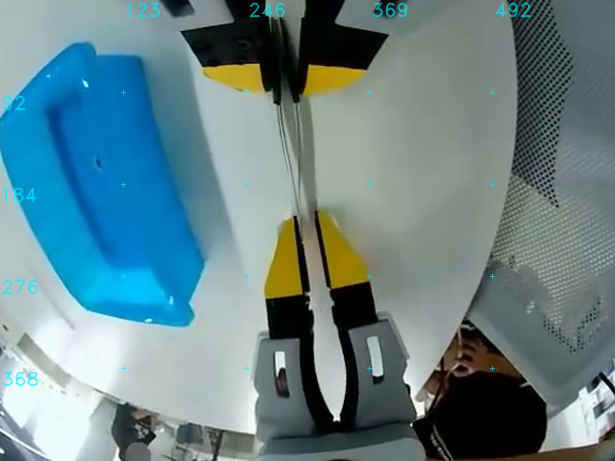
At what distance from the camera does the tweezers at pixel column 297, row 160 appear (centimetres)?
14
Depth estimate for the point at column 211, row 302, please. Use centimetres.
21
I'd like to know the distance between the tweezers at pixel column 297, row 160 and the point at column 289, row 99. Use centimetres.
3
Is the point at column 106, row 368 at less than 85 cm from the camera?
yes
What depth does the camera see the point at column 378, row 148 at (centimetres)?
14
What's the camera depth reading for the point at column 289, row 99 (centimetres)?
12
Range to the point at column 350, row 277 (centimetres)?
13
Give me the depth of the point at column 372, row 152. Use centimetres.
14
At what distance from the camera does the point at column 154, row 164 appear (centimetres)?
12
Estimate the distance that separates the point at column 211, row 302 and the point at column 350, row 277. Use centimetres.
14
